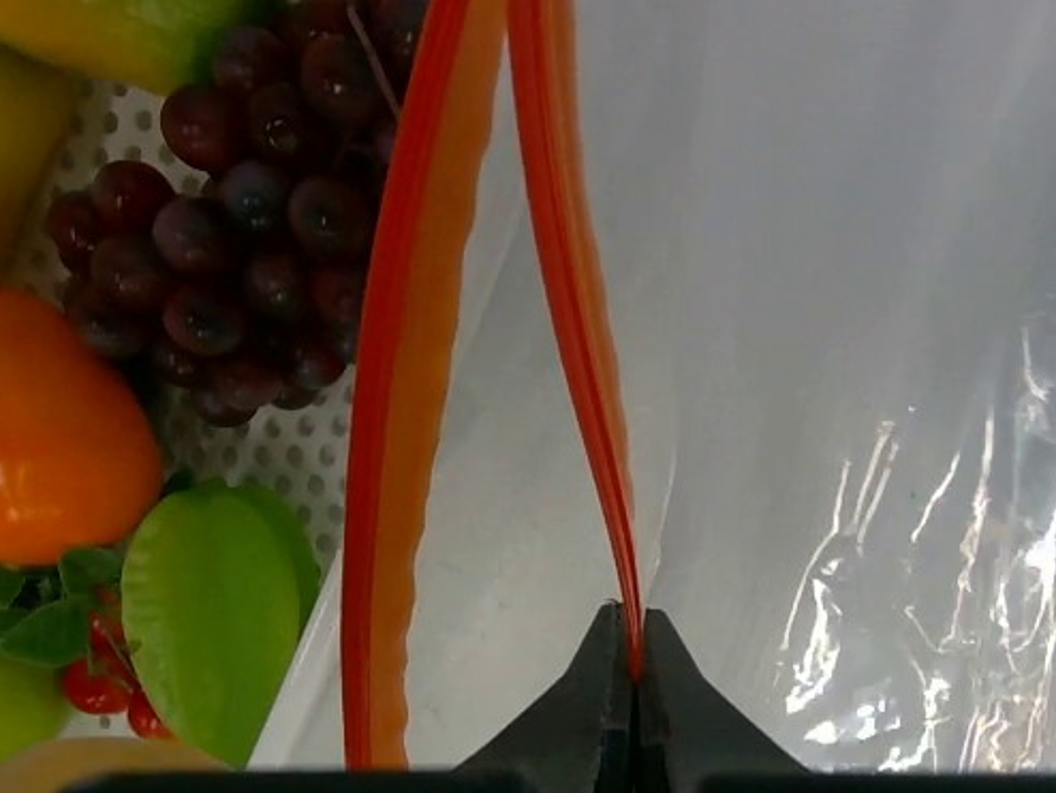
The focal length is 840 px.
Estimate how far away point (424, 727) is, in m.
0.31
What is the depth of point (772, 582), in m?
0.28
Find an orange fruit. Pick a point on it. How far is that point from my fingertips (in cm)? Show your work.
Where the fingertips would meet: pixel (633, 625), depth ≈ 14.9 cm
Orange fruit: pixel (58, 469), depth ≈ 23.5 cm
Ahead = object depth − fingertip depth = 23.5 − 14.9 = 8.6 cm
Right of the fingertips ≈ -16.4 cm
Down from the fingertips ≈ -3.3 cm
Straight-line distance = √(ahead² + right² + down²) = √(8.6² + (-16.4)² + (-3.3)²) = 18.8 cm
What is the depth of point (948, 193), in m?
0.24
